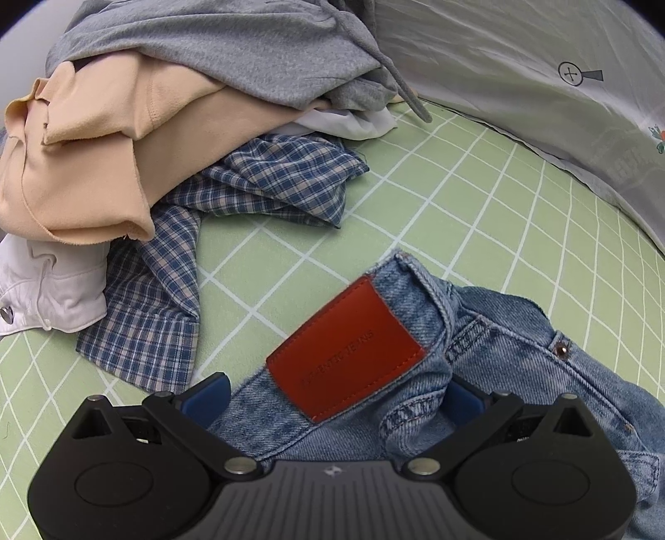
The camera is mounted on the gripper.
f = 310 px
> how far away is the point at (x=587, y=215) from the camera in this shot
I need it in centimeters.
Looks like 22.4cm.
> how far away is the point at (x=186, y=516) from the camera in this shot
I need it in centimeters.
Looks like 4.2cm.
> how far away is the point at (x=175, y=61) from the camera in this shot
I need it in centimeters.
Looks like 12.3cm.
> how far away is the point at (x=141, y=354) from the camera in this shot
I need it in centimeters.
Looks like 14.9cm.
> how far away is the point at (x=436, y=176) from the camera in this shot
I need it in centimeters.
Looks like 22.7cm.
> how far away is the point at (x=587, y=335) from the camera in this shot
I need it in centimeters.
Looks like 16.5cm.
